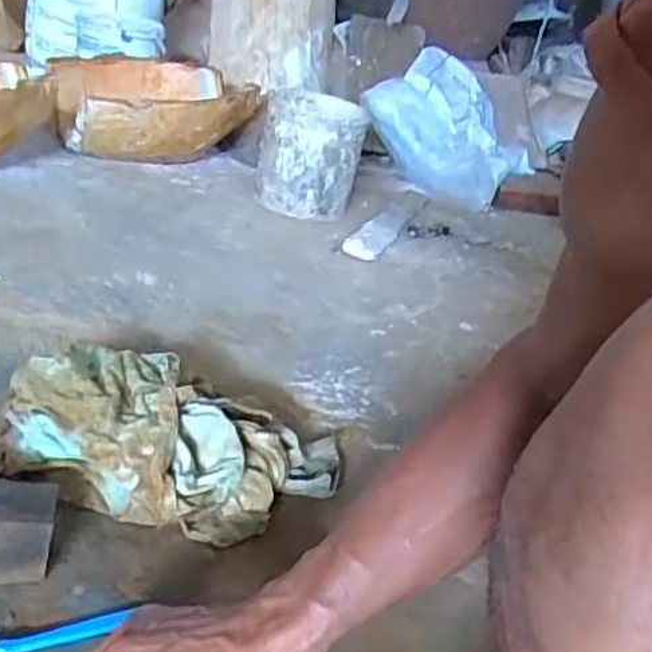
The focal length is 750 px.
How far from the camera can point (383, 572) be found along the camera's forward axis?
429 mm

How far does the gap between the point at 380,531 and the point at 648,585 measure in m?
0.313

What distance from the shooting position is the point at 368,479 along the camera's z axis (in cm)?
76.3

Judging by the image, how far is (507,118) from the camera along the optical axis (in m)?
1.759

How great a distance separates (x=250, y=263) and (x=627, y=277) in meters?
0.859

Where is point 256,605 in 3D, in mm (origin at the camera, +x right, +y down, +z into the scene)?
(-40, 162, 433)

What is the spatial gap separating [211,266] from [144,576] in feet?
1.793

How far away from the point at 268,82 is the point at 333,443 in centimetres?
103.4

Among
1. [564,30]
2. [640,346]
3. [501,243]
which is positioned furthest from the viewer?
[564,30]

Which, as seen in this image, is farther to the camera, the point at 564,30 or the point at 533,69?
the point at 564,30

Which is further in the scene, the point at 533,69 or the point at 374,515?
the point at 533,69

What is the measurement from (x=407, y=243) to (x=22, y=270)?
0.622m

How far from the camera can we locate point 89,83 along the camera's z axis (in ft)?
4.350

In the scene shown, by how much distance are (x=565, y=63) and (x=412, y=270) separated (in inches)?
45.04

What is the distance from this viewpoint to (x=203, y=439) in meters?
0.650

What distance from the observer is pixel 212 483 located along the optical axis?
2.006 feet

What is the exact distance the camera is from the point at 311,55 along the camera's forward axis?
1598 millimetres

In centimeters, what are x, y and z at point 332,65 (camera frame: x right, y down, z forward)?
(1.3, -55.1, 159.2)

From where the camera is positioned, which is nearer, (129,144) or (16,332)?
(16,332)

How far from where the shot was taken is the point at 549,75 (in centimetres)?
196.6

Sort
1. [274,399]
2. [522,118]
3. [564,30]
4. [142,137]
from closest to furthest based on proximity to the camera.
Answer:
[274,399], [142,137], [522,118], [564,30]

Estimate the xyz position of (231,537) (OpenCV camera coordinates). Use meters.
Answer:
(-0.078, 0.175, 0.617)

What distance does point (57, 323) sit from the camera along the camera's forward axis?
2.822 feet
